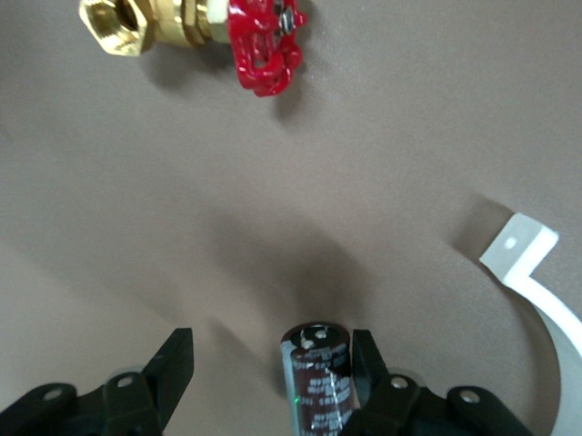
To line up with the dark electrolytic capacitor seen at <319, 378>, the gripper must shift right.
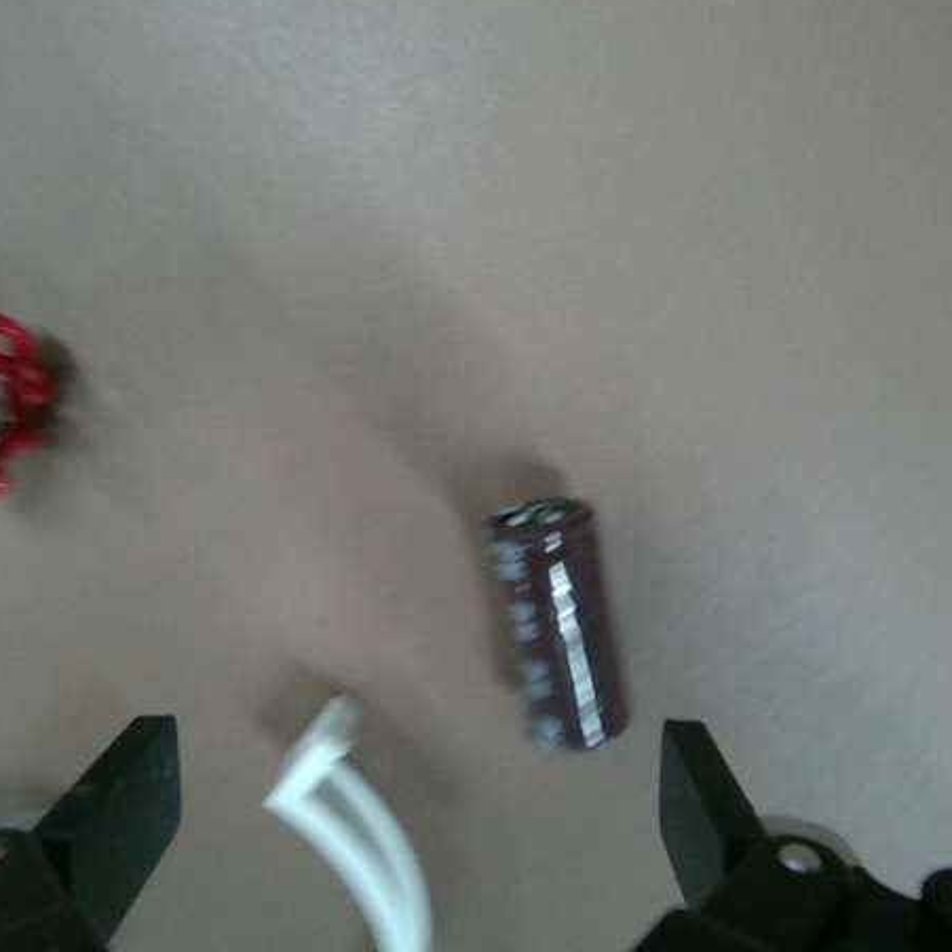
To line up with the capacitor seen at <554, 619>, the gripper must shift right.
